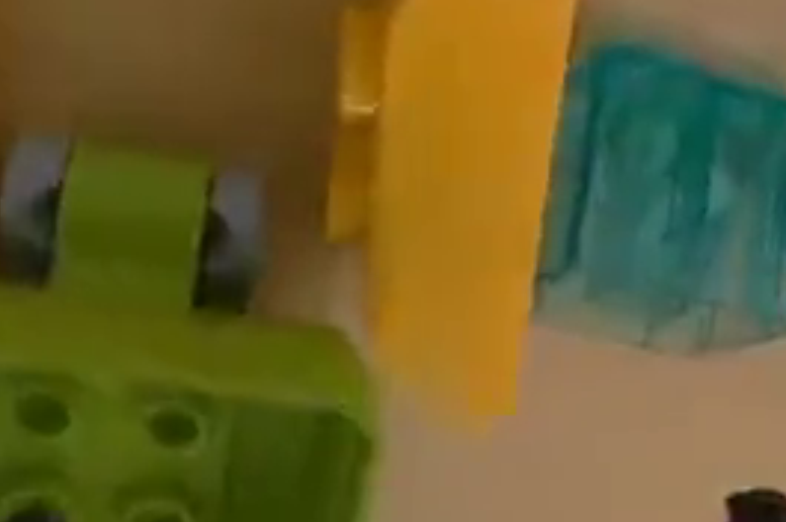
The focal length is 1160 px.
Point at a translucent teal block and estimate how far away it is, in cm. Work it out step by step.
Pixel: (686, 167)
Opposite edges: (666, 347), (706, 68)
Span in the image = √((706 - 666)² + (347 - 68)²) = 282 px
Real span ≈ 4.0 cm
Depth = focal length × real span / span in the image = 1160 × 4.0 / 282 = 16.5 cm
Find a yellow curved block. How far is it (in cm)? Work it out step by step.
Pixel: (455, 63)
Opposite edges: (343, 121), (548, 152)
Span in the image = √((548 - 343)² + (152 - 121)²) = 207 px
Real span ≈ 2.5 cm
Depth = focal length × real span / span in the image = 1160 × 2.5 / 207 = 14.0 cm
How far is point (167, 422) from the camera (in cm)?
14.3
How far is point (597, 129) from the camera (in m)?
0.15
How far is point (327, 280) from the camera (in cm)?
17.1
